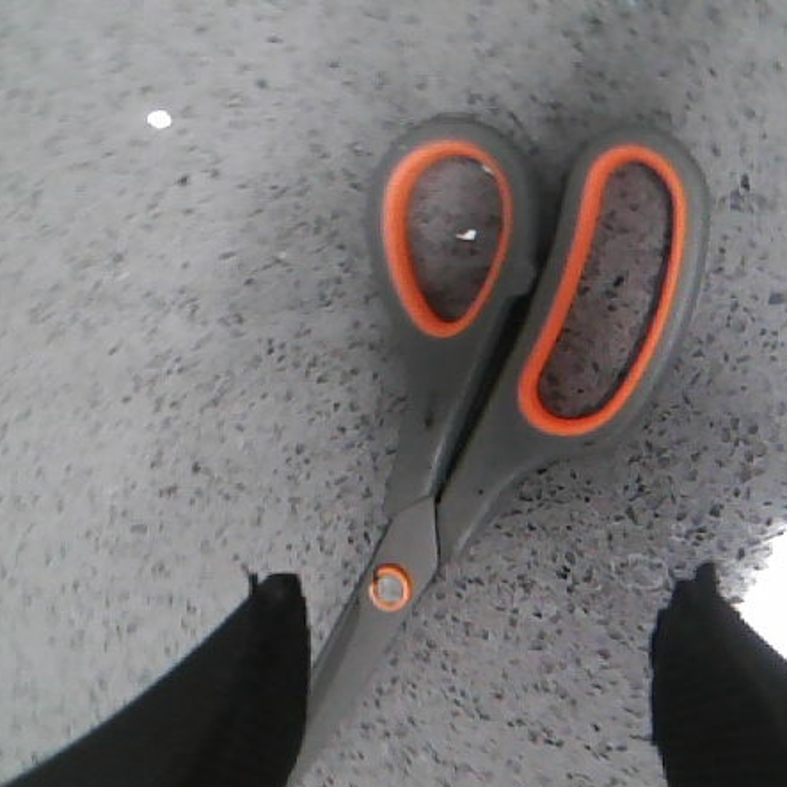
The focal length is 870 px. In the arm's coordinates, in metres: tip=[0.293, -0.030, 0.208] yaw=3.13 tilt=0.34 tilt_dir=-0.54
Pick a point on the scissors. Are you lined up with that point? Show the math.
Scissors: pixel (478, 421)
Spot straight below the gripper: (594, 466)
Offset right in the image ≈ -0.026 m
Offset up in the image ≈ 0.010 m
Image right, in the arm's axes = (cos(yaw), sin(yaw)) = (cos(3.13), sin(3.13)) = (-1.000, 0.012)
Image up, in the arm's axes = (-sin(yaw), cos(yaw)) = (-0.012, -1.000)
Move = offset right · image right + offset up · image up = -0.026 · (-1.000, 0.012) + 0.010 · (-0.012, -1.000) = (0.026, -0.010) m
New position = tip + move = (0.293, -0.030) + (0.026, -0.010) = (0.319, -0.040) m
Distance to move = √(0.026² + (-0.010)²) = 0.028 m
Lined up (within 0.02 m)? 0.028 ≥ 0.02, so no
